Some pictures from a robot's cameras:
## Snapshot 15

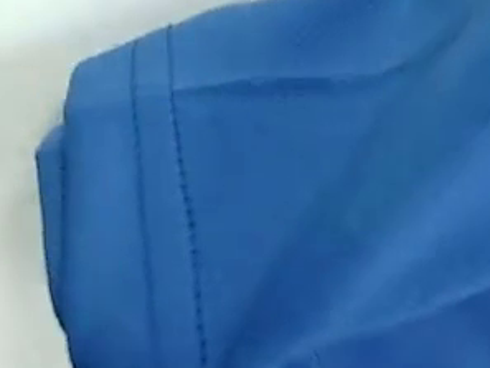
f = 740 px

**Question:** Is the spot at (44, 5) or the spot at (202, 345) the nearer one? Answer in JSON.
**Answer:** {"value": "spot at (202, 345)"}

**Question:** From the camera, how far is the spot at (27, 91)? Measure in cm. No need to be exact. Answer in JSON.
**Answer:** {"value_cm": 16}

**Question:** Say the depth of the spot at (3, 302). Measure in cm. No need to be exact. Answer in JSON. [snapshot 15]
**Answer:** {"value_cm": 17}

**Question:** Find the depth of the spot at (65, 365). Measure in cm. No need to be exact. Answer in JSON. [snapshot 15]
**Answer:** {"value_cm": 18}

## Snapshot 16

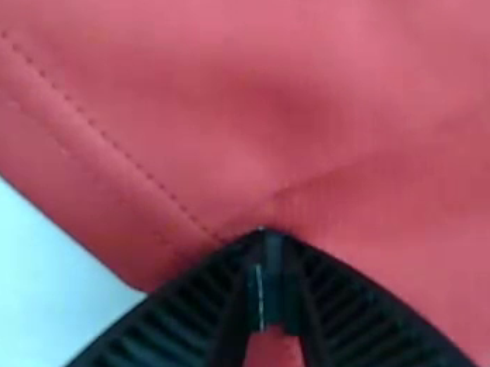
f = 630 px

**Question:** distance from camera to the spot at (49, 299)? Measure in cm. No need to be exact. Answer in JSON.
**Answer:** {"value_cm": 14}

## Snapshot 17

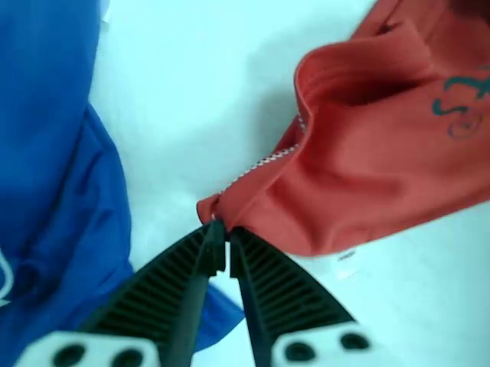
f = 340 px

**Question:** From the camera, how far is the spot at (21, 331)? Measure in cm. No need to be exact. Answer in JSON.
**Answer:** {"value_cm": 16}

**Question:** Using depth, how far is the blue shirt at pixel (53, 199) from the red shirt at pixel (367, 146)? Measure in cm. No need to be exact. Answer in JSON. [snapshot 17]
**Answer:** {"value_cm": 14}

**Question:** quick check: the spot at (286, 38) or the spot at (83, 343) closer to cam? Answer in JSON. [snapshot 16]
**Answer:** {"value": "spot at (286, 38)"}

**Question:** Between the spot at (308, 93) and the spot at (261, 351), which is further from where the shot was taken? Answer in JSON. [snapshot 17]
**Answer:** {"value": "spot at (308, 93)"}

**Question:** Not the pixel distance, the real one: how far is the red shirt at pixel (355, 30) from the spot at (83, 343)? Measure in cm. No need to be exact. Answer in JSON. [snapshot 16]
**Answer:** {"value_cm": 9}

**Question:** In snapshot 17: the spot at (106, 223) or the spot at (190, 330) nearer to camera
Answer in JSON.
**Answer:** {"value": "spot at (190, 330)"}

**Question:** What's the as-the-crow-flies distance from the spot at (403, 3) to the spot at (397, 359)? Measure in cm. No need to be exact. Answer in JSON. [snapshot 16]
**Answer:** {"value_cm": 7}

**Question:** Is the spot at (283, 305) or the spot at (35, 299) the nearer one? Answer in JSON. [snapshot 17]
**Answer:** {"value": "spot at (283, 305)"}

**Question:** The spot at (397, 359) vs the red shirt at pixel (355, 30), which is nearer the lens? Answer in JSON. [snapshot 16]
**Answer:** {"value": "spot at (397, 359)"}

